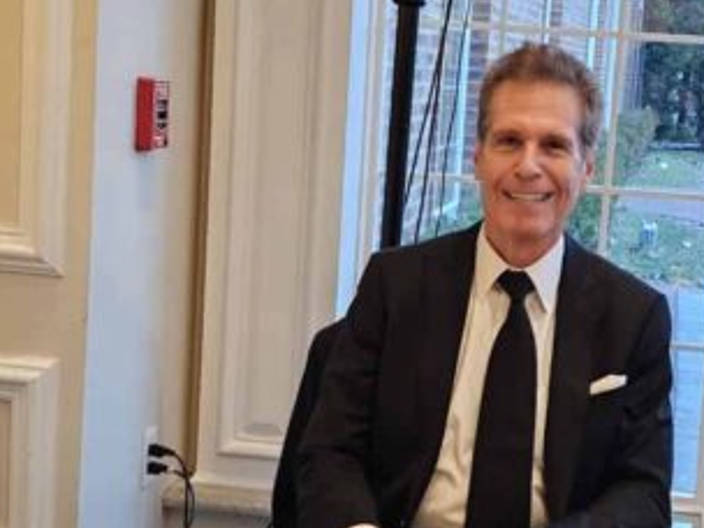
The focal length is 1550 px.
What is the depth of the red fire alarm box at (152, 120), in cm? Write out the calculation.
Endpoints: (153, 78), (150, 154)
Actual size ~ 14.3 cm
Apparent size = sqrt((153 - 150)**2 + (154 - 78)**2) = 76 px
Depth = focal length * actual size / apparent size = 1550 * 14.3 / 76 = 291.6 cm
